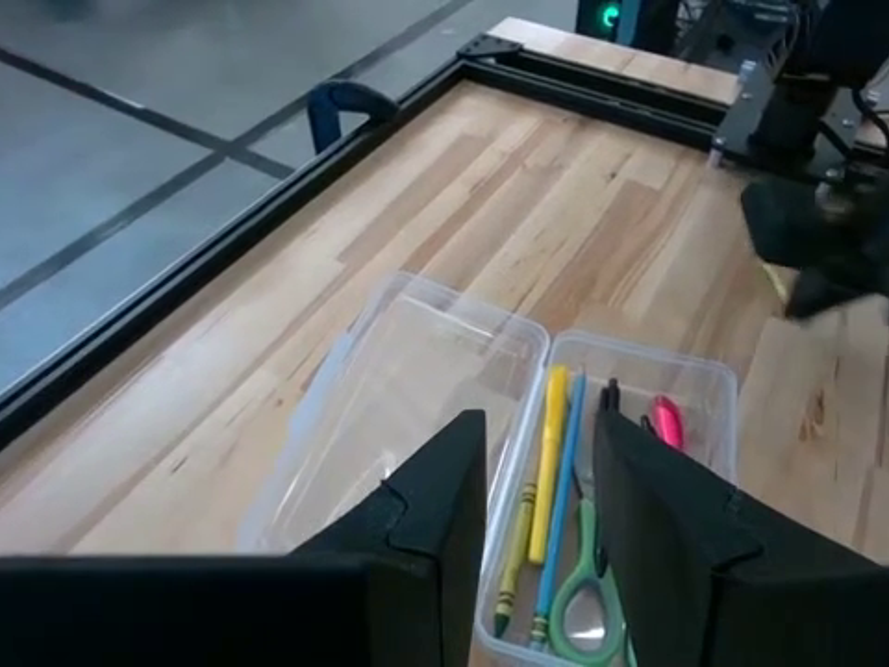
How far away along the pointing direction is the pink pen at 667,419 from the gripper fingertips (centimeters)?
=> Still 27.3 centimeters.
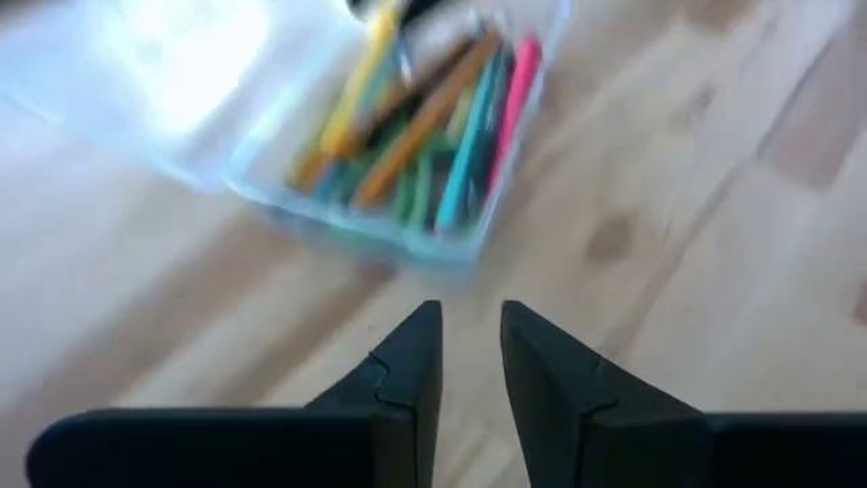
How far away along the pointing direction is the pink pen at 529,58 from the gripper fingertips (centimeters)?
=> Still 20.7 centimeters.
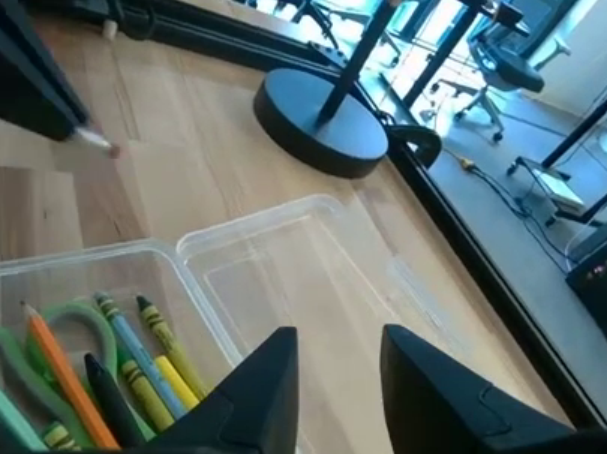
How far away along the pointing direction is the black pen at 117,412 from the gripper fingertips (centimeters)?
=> Still 8.0 centimeters.
